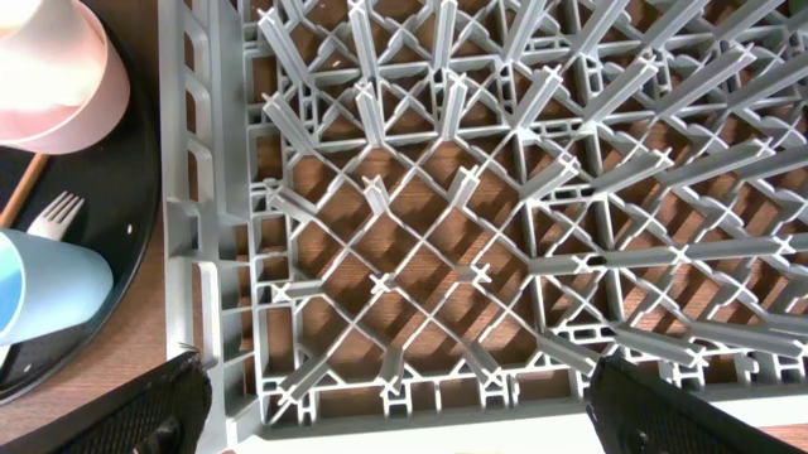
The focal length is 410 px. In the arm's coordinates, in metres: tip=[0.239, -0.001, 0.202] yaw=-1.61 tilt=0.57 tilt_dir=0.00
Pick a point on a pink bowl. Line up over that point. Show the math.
Pink bowl: at (59, 130)
Spot straight below the gripper: (408, 312)
Error right in the picture ~ -0.232 m
Error up in the picture ~ 0.120 m
Picture right, in the arm's axes = (cos(yaw), sin(yaw)) = (cos(-1.61), sin(-1.61)) = (-0.039, -0.999)
Picture up, in the arm's axes = (-sin(yaw), cos(yaw)) = (0.999, -0.039)
Move = error right * picture right + error up * picture up = -0.232 * (-0.039, -0.999) + 0.120 * (0.999, -0.039) = (0.129, 0.227) m
New position = tip + move = (0.239, -0.001) + (0.129, 0.227) = (0.368, 0.226) m
Length of the move = sqrt(0.129**2 + 0.227**2) = 0.261 m
Lined up to begin with (within 0.02 m)? 0.261 >= 0.02, so no
